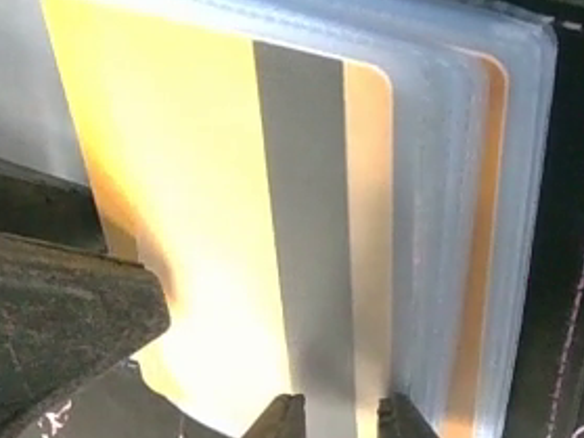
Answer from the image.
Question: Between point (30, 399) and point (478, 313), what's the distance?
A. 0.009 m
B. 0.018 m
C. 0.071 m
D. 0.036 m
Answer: C.

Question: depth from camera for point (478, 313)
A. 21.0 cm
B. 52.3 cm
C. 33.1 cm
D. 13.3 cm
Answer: D.

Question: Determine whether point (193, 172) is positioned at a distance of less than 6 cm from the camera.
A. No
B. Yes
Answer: A.

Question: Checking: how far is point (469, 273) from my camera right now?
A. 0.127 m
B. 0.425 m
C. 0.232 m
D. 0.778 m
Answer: A.

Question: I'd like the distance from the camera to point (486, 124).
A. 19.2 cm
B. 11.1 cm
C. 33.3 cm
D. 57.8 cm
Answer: B.

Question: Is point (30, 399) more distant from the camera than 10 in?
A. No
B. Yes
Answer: A.

